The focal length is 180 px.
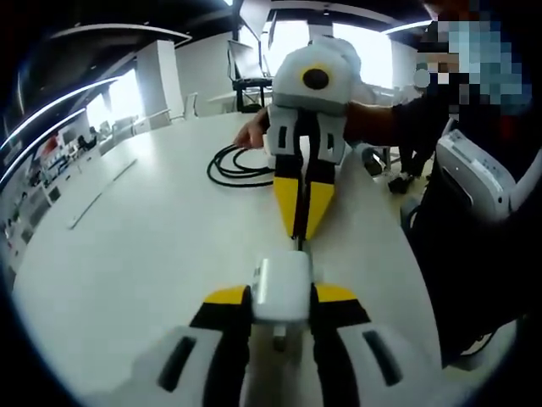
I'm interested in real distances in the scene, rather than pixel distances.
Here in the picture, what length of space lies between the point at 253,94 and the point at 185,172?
1.801m

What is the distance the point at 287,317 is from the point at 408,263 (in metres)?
0.128

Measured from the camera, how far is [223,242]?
0.168 metres

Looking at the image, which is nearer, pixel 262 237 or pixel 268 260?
pixel 268 260

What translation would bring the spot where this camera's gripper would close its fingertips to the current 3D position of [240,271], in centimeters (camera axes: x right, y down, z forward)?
(-2.7, 0.8, 1.8)

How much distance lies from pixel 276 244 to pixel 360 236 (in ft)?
0.271

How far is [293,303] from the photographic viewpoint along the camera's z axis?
0.085 meters

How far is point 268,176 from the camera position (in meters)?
0.256

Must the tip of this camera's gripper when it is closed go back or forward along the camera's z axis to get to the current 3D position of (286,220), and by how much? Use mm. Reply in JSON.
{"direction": "forward", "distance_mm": 31}

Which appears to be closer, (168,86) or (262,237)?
(262,237)

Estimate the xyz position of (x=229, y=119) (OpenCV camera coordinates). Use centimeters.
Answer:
(-17.6, -31.8, 61.8)

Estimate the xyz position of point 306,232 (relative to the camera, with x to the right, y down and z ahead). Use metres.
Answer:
(0.026, 0.025, 0.151)

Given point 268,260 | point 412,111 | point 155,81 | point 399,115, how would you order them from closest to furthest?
point 268,260
point 412,111
point 399,115
point 155,81

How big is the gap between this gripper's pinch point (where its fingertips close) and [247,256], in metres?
0.037

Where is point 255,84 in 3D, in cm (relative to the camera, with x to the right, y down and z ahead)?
(-10.4, -59.6, 75.3)

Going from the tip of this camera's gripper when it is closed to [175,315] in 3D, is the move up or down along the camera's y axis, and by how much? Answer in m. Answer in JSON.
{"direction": "down", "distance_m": 0.040}

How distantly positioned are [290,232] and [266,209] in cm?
5.5

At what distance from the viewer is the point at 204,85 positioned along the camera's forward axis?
3810 mm

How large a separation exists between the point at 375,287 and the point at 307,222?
8.1 centimetres

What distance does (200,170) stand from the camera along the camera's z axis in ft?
0.966

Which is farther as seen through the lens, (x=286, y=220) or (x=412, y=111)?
(x=412, y=111)

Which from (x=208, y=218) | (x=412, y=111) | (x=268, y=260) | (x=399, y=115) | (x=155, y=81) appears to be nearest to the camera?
(x=268, y=260)

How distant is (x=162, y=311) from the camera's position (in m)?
0.108

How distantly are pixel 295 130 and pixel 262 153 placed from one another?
0.551ft

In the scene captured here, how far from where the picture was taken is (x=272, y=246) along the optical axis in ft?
0.530

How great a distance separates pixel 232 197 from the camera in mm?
225

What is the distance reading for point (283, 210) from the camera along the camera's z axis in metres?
0.156
